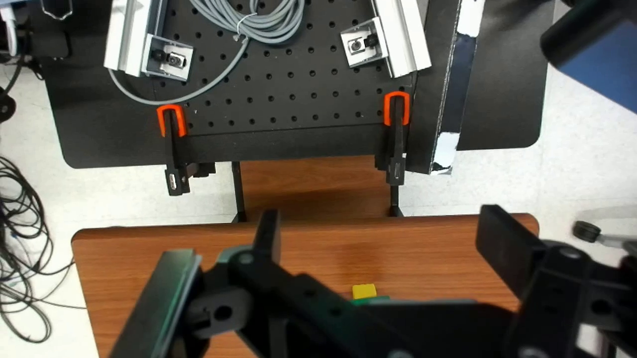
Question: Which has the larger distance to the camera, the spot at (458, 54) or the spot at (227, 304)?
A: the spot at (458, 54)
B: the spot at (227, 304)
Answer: A

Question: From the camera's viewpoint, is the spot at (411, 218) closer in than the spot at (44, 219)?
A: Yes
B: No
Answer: A

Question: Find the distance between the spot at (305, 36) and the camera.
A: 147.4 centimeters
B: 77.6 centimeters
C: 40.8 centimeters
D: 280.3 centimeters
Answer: C

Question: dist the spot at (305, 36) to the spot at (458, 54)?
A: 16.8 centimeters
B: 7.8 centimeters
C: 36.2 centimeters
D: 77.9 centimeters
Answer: A

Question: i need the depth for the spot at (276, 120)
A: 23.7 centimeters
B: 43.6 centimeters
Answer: B

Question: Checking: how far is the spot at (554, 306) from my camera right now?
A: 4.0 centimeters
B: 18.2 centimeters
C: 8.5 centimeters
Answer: C

